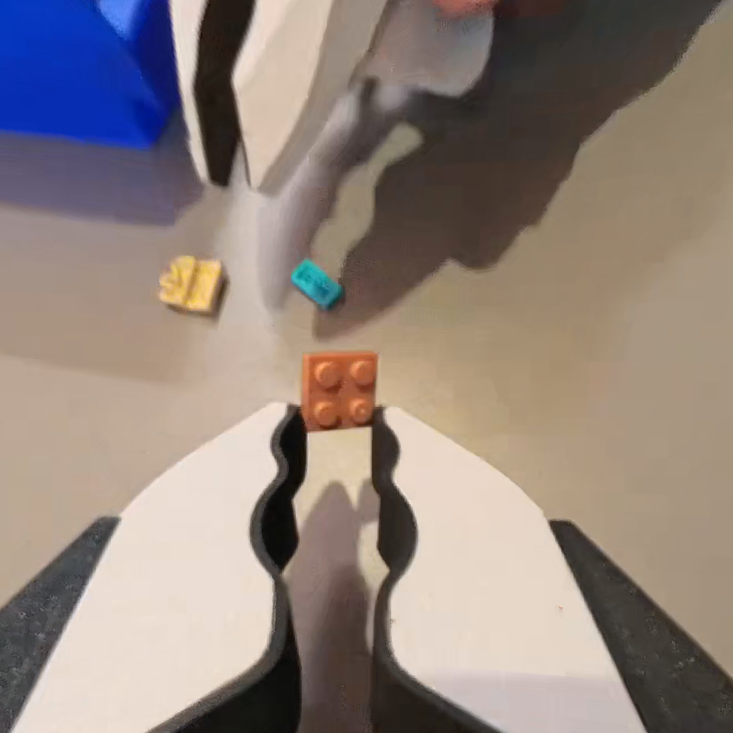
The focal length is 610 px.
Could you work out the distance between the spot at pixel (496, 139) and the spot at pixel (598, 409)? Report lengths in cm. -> About 9.6 cm.
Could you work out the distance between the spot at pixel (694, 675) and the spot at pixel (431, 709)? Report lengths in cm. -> About 3.1 cm.
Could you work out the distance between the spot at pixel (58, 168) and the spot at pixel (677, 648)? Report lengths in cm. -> About 24.3 cm.
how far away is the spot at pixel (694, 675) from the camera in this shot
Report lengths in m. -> About 0.067 m.
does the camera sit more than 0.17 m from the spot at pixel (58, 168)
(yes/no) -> Yes.
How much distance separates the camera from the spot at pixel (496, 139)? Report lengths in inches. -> About 8.5 in.
